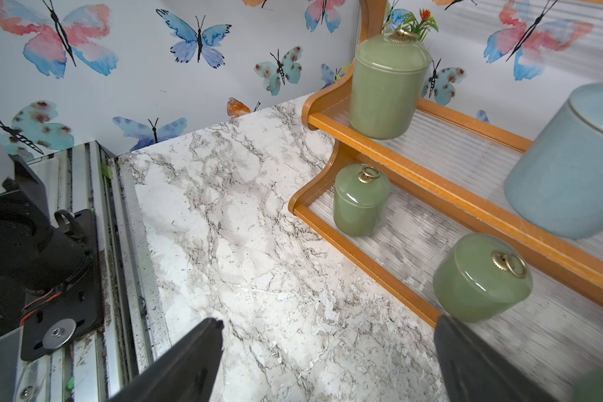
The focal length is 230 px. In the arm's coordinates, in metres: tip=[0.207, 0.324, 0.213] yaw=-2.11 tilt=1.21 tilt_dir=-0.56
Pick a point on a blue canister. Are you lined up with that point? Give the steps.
Blue canister: at (576, 184)
Where the gripper would land, going straight down: (316, 390)
Error right in the image ~ 0.179 m
Error up in the image ~ 0.092 m
Image right, in the arm's axes = (cos(yaw), sin(yaw)) = (cos(-2.11), sin(-2.11)) = (-0.513, -0.858)
Image up, in the arm's axes = (-sin(yaw), cos(yaw)) = (0.858, -0.513)
Move = error right * image right + error up * image up = 0.179 * (-0.513, -0.858) + 0.092 * (0.858, -0.513) = (-0.013, -0.201) m
Goal = tip + move = (0.207, 0.324) + (-0.013, -0.201) = (0.194, 0.123) m
Length of the move = sqrt((-0.013)**2 + (-0.201)**2) = 0.201 m
Lined up (within 0.02 m)? 0.201 >= 0.02, so no
